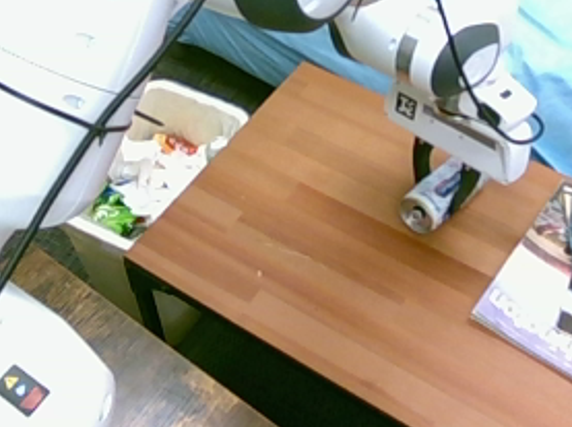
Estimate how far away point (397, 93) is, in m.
1.066
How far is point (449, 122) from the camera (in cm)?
101.9
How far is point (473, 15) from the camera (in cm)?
86.6
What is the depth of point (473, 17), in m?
0.864
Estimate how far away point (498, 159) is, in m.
0.981
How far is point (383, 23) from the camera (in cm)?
88.2
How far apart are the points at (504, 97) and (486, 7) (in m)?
0.128
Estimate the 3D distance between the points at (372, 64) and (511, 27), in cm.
16.4
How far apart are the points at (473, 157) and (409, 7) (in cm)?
23.3
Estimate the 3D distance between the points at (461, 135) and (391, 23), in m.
0.208
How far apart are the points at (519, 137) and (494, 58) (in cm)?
11.9
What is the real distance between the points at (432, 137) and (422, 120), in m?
0.025
